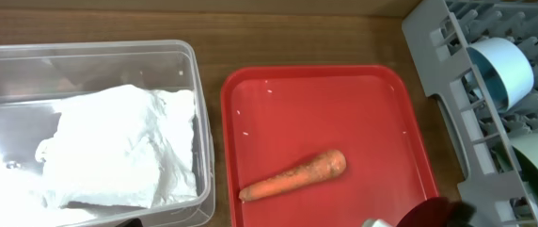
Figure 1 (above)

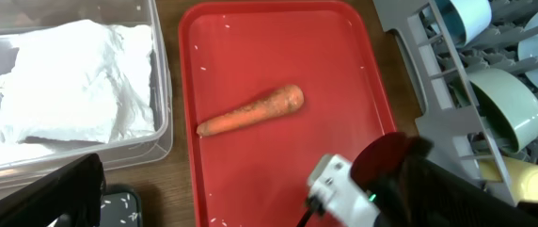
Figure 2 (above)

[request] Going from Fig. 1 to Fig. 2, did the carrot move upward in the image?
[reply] yes
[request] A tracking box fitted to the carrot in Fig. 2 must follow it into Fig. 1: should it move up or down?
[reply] down
